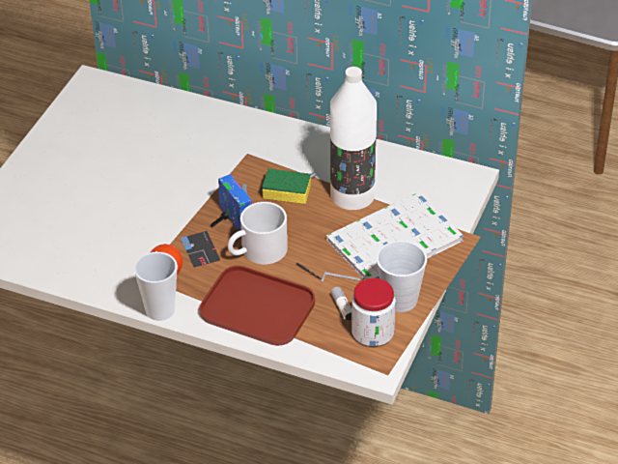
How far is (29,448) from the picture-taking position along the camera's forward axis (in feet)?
12.86

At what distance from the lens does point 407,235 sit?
10.406ft

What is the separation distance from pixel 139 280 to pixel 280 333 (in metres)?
0.27

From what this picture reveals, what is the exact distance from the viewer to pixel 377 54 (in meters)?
3.35

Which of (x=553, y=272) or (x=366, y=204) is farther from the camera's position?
(x=553, y=272)

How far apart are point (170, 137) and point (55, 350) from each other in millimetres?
949

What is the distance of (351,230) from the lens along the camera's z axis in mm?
3183

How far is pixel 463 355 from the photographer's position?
386.8 centimetres

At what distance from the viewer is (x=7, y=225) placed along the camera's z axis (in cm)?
322.7

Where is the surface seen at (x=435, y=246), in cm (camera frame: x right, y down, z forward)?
(24.2, 2.9, 314.8)

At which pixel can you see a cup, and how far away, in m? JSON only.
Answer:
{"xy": [403, 272], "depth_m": 3.066}

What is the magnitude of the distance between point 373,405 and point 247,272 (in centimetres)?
98.2

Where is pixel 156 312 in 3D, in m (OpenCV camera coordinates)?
(-0.279, 0.148, 3.021)

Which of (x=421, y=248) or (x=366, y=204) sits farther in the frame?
(x=366, y=204)

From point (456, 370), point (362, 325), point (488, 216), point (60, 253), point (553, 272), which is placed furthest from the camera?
point (553, 272)

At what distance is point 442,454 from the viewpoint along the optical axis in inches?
153.12

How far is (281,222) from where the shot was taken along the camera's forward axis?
3.16 m

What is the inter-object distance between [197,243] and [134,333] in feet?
3.43
